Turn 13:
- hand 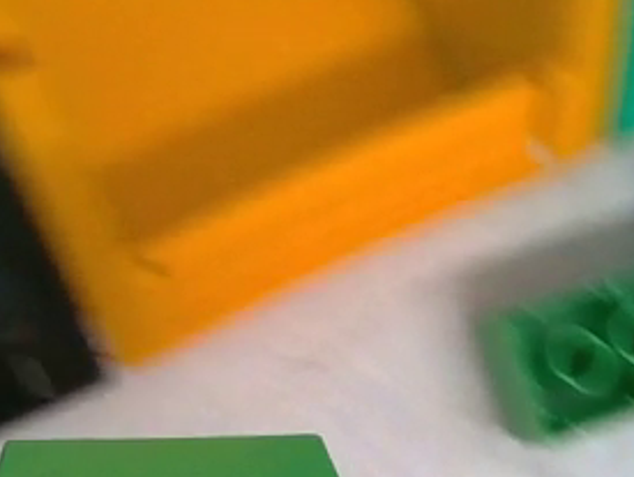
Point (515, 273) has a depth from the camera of 24.3 cm.
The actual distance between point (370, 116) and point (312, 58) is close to 2.1 cm.
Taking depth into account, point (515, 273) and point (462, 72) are 5.3 cm apart.
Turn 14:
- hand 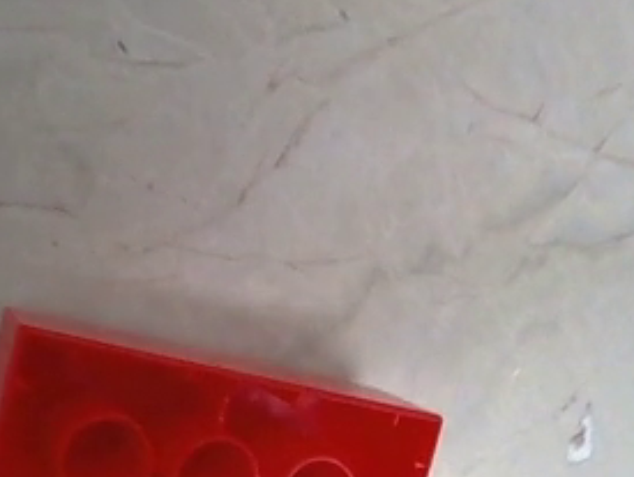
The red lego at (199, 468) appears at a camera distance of 12.4 cm.
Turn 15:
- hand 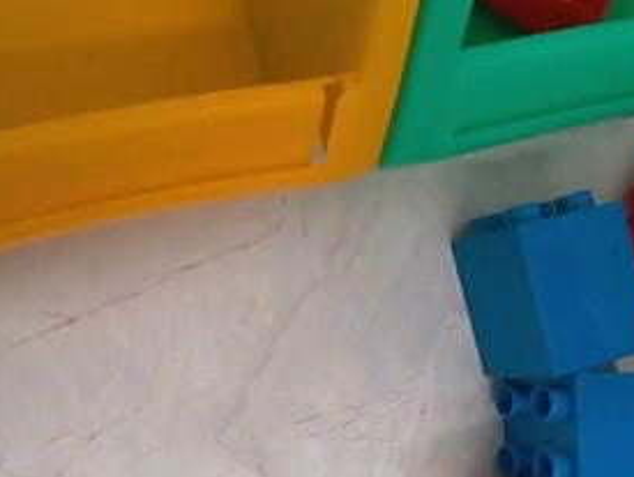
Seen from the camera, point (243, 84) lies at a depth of 23.9 cm.
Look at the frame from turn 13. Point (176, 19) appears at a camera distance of 23.1 cm.
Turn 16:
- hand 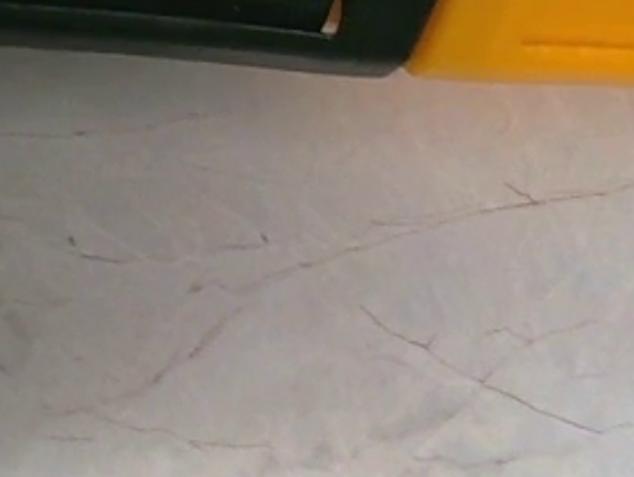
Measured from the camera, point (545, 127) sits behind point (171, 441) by 3.9 cm.
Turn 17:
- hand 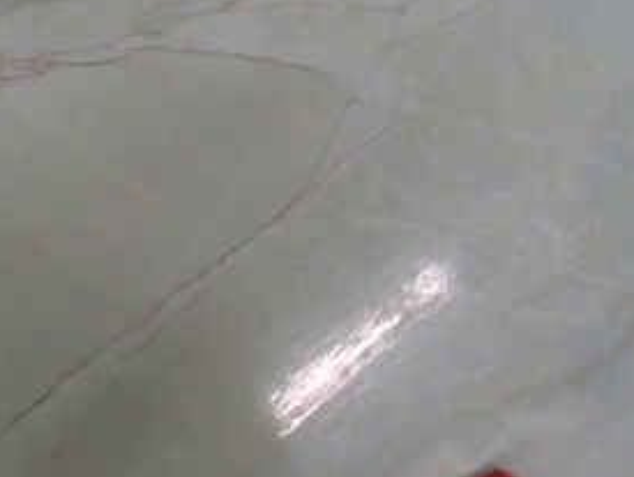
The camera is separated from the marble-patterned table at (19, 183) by 12.9 cm.
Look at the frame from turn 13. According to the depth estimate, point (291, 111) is 23.3 cm from the camera.
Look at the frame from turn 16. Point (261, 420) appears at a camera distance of 17.2 cm.
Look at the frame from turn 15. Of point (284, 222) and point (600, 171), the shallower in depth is point (284, 222).
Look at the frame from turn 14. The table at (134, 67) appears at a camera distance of 13.6 cm.
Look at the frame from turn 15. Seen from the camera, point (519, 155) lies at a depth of 27.4 cm.
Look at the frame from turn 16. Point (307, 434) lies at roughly 17.6 cm from the camera.
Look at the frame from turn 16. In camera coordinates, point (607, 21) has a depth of 16.3 cm.
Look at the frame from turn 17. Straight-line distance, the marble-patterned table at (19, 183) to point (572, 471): 10.7 cm.
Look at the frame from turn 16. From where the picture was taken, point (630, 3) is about 16.2 cm away.
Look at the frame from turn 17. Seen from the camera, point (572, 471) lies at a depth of 16.5 cm.
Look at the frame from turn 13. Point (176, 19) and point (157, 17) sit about 0.5 cm from each other.
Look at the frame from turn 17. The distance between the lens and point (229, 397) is 14.1 cm.
